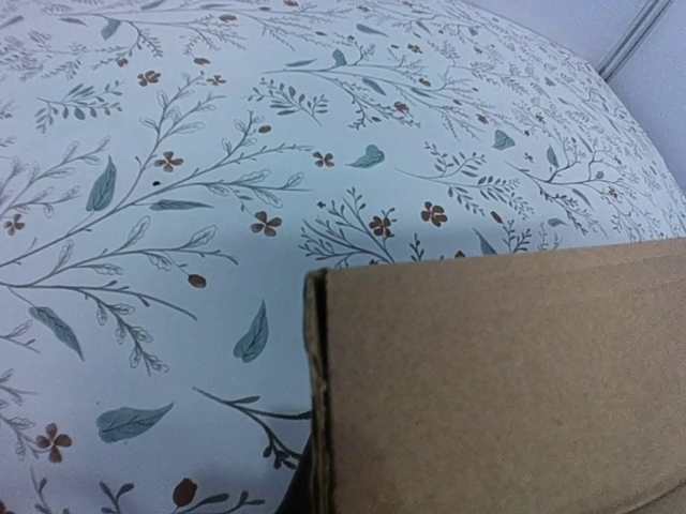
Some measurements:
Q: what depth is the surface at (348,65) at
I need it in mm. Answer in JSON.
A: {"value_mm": 255}
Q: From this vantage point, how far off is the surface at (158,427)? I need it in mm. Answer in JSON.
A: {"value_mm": 112}
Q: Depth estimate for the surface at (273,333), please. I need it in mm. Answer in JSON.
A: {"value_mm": 143}
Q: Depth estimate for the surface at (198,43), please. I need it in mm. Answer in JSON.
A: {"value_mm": 226}
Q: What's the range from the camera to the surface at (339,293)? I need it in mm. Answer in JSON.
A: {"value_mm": 59}
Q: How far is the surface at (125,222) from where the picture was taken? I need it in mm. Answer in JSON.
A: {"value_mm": 147}
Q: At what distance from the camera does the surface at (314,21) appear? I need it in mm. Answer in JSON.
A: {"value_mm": 282}
